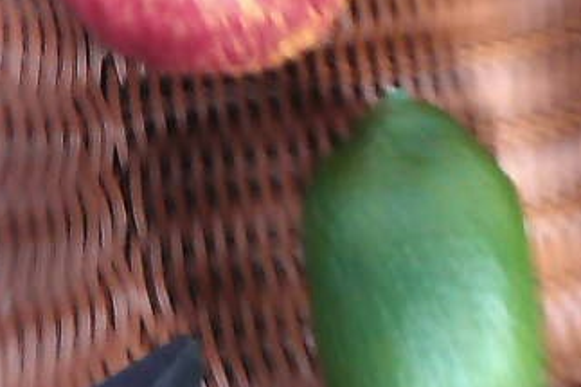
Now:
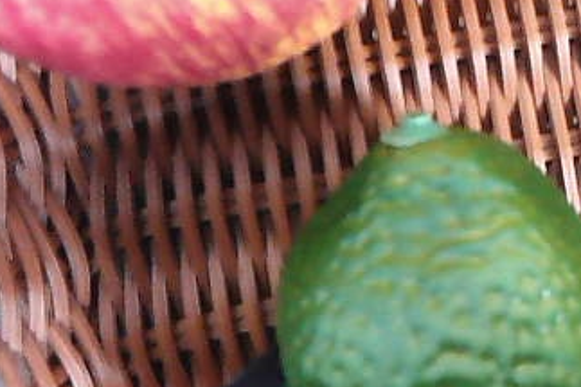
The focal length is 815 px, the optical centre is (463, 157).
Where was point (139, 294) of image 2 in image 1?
[160, 241]
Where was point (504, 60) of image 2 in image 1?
[423, 81]
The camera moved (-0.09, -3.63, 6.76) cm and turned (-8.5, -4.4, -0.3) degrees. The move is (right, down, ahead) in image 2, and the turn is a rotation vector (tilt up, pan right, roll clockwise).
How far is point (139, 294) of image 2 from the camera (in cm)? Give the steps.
Same point in image 1: (160, 241)
Lens distortion: small
Corrected for the turn = (160, 241) rotated by (8.5, 4.4, 0.3) degrees = (230, 118)
Shift in y = 118 - 294 = -176 px
Pixels from centre = 118 - 157 = -39 px
Depth = (focal length * move down - pixels from centre * move ahead) / shift = (815 * (-3.63) - (-39) * 6.76) / (-176) = (-2958.45 - (-263.64)) / (-176) = -2694.81 / (-176) = 15.3 cm
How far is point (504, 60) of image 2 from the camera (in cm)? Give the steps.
Same point in image 1: (423, 81)
Lens distortion: small
Corrected for the turn = (423, 81) rotated by (8.5, 4.4, 0.3) degrees = (486, -44)
Shift in y = -44 - 60 = -104 px
Pixels from centre = -44 - 157 = -201 px
Depth = (focal length * move down - pixels from centre * move ahead) / shift = (815 * (-3.63) - (-201) * 6.76) / (-104) = (-2958.45 - (-1358.76)) / (-104) = -1599.69 / (-104) = 15.4 cm
